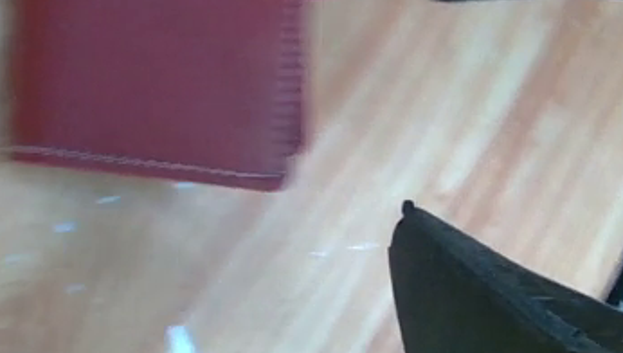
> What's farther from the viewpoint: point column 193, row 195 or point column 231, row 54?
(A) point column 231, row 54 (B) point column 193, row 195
B
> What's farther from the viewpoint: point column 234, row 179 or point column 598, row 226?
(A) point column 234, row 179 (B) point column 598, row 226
B
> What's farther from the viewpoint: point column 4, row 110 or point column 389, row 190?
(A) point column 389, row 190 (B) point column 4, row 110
A
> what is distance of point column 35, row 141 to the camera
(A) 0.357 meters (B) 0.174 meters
B
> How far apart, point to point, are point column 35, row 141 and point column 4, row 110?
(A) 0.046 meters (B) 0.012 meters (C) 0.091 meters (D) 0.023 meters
D
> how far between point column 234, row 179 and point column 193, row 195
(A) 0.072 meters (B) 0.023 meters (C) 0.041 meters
C
